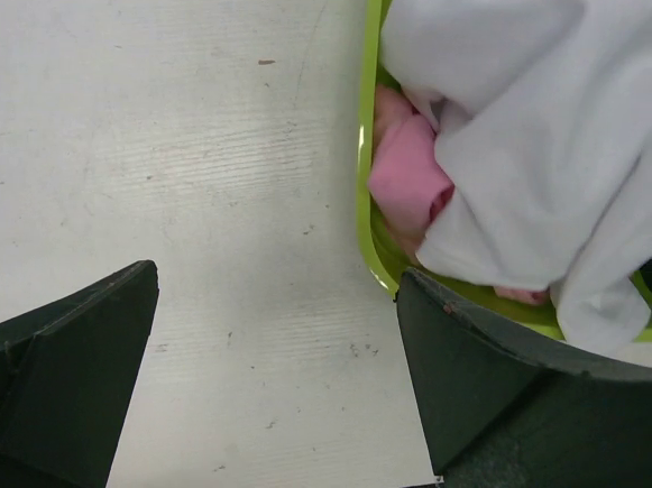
How far to the left or right of where the gripper is pointing is the white cloth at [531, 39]? No need to be exact. Answer: Right: 12 centimetres.
How far away along the pointing direction is the white cloth from the gripper fingertips? No need to be exact. Answer: 12 centimetres.
